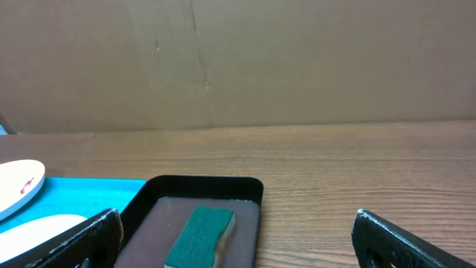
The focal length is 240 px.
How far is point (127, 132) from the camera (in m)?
0.69
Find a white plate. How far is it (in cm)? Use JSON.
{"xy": [22, 172], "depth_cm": 49.2}
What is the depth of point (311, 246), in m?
0.29
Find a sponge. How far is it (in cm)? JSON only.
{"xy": [197, 250], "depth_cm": 26.8}
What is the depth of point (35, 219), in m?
0.39
